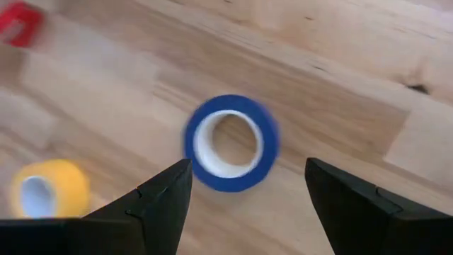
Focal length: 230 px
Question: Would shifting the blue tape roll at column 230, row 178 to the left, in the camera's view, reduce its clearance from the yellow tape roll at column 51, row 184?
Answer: yes

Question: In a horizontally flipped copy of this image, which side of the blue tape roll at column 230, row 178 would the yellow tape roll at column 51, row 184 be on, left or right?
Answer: right

